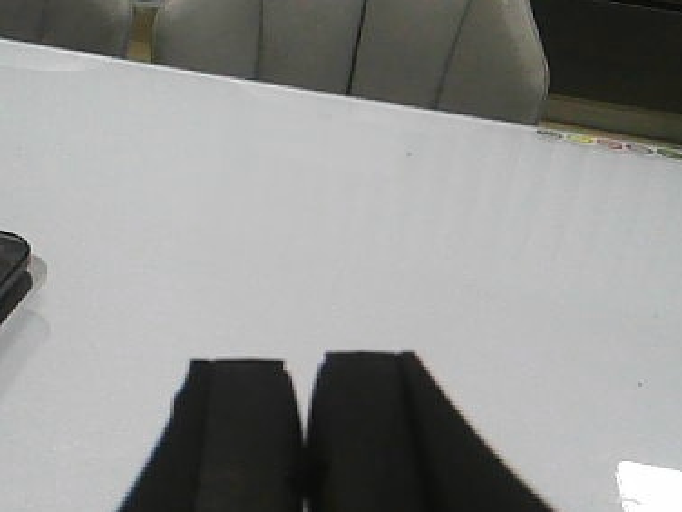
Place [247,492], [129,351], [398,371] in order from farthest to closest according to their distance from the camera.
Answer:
[129,351] > [398,371] > [247,492]

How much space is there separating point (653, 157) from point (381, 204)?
32.6cm

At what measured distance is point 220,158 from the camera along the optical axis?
2.253ft

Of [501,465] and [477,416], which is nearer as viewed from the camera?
[501,465]

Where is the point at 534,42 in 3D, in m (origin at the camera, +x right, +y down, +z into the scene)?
(0.222, -0.245, 1.029)

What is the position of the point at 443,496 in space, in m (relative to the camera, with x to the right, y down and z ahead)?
(0.009, 0.022, 0.085)

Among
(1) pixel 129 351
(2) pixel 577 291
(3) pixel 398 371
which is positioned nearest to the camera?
(3) pixel 398 371

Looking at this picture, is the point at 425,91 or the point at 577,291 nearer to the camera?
the point at 577,291

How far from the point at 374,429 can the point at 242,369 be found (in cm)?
2.0

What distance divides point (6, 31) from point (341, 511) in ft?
3.892

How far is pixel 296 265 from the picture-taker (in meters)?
0.554

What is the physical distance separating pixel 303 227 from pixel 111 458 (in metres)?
0.255

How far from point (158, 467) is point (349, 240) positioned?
1.661 feet

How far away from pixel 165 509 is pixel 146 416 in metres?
0.334

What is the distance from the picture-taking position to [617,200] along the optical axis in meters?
0.736

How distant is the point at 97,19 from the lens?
1.049m

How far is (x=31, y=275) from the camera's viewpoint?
1.494 ft

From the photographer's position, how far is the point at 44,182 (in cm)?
60.0

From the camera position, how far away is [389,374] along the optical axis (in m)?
0.111

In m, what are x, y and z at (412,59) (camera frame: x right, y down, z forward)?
(0.091, -0.250, 1.126)

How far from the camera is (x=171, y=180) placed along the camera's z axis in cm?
63.5

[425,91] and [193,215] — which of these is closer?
[193,215]

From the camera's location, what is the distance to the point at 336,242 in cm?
59.0
